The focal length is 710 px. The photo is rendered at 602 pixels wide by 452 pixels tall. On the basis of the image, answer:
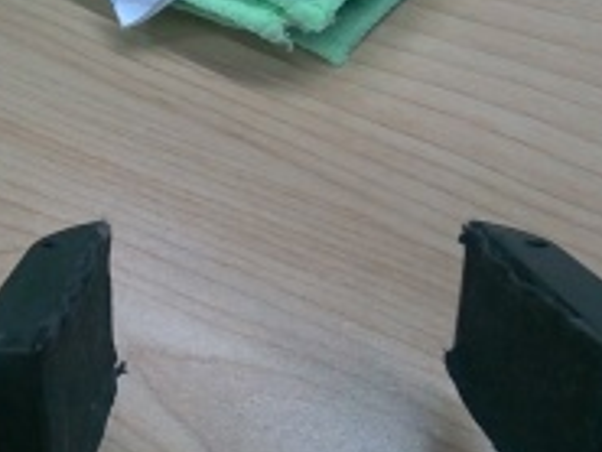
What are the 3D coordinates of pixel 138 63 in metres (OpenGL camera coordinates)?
(-0.043, 0.043, -0.182)

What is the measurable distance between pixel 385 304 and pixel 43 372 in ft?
0.260

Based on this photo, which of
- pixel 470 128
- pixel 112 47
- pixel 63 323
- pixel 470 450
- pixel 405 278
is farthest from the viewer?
pixel 112 47

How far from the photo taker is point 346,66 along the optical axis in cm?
17.8

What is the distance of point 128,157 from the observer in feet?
0.527

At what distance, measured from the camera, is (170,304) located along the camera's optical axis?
0.442 ft

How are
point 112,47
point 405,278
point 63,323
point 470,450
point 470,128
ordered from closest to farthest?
point 63,323 → point 470,450 → point 405,278 → point 470,128 → point 112,47

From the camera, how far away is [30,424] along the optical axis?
6.5 cm

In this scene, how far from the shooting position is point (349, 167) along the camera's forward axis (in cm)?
15.6

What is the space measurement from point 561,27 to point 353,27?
2.03 inches

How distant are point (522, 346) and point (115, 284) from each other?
84 millimetres

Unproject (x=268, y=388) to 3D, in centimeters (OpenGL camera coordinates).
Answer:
(-0.6, -2.8, -12.3)

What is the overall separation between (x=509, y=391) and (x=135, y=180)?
9.9cm

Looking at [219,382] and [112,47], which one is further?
[112,47]

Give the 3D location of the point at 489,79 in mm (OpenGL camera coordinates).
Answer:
(44, 34, -172)

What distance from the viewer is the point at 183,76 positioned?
0.178 metres

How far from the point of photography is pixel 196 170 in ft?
0.516

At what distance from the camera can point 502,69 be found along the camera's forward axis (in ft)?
0.571

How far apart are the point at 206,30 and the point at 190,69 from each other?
0.054ft

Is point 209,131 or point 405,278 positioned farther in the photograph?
point 209,131

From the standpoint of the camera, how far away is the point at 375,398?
12.2 cm

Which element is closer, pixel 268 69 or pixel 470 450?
pixel 470 450

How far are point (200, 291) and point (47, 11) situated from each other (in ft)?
0.367
